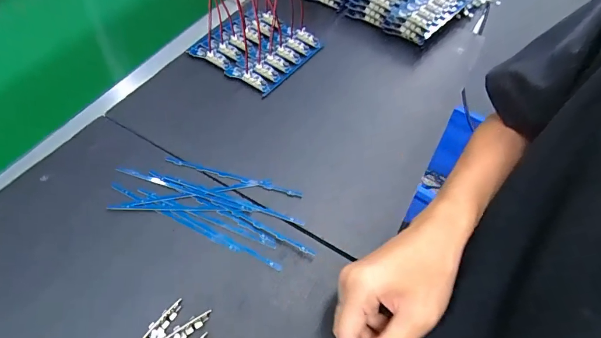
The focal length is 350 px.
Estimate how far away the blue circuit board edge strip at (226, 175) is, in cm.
39.2
